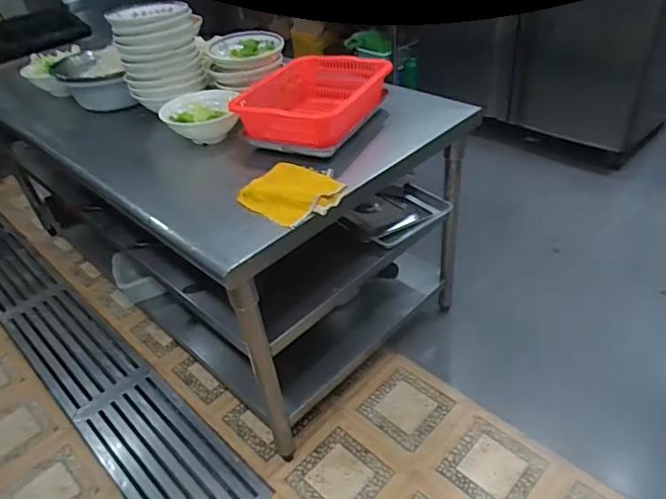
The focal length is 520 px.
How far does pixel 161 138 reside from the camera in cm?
156.9

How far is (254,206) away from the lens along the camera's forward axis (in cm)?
114.3

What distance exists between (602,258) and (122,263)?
1.93 metres

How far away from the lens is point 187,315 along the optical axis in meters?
1.72

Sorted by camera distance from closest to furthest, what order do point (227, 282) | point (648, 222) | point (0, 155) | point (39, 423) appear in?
point (227, 282)
point (39, 423)
point (0, 155)
point (648, 222)

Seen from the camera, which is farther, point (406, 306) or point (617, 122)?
point (617, 122)

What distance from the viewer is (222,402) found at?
1624 mm

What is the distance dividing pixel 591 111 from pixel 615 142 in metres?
0.20

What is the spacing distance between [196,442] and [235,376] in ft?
0.85

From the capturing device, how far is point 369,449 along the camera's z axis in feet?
4.83

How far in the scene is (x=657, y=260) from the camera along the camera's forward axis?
2149 millimetres

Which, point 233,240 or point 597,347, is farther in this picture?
point 597,347

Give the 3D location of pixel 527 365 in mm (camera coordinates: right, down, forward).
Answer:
(800, 476, 2129)

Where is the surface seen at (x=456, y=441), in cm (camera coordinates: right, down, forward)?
(35.2, 54.8, 147.7)

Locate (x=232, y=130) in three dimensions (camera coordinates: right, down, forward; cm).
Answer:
(-27.7, -32.7, 143.0)

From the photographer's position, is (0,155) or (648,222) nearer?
(0,155)

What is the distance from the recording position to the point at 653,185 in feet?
8.16

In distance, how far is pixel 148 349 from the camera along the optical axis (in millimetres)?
1808

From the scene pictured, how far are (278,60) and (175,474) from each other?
4.084ft

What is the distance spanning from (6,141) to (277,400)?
1.61 meters

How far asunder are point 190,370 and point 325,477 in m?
0.59

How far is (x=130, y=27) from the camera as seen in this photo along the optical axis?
4.886 feet

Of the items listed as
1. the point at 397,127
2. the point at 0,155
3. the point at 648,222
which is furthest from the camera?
the point at 648,222
